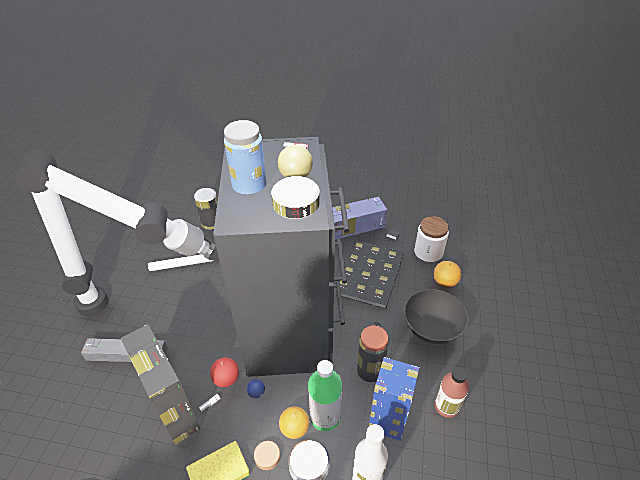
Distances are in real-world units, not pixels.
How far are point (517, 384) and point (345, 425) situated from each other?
16.64 inches

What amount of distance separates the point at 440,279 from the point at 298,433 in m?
0.566

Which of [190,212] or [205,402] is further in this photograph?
[190,212]

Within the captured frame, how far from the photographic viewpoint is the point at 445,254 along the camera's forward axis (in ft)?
4.671

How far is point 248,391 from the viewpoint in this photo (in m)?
1.083

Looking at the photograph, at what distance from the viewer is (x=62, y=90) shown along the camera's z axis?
216.7 cm

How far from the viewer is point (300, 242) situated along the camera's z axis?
2.726 feet

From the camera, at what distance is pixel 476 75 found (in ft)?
7.340

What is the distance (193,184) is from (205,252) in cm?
60.1

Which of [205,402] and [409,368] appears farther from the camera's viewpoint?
[205,402]

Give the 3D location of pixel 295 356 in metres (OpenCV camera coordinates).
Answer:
(-0.057, 0.269, 1.094)

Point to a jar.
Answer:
(371,352)

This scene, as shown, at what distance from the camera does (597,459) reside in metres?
1.002

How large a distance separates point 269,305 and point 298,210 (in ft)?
0.776

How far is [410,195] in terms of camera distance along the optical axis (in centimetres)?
162.0

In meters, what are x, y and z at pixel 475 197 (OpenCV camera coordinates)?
(0.528, -0.144, 1.609)

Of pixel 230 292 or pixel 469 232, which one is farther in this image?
pixel 469 232

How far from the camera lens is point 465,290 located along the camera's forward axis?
1326 millimetres
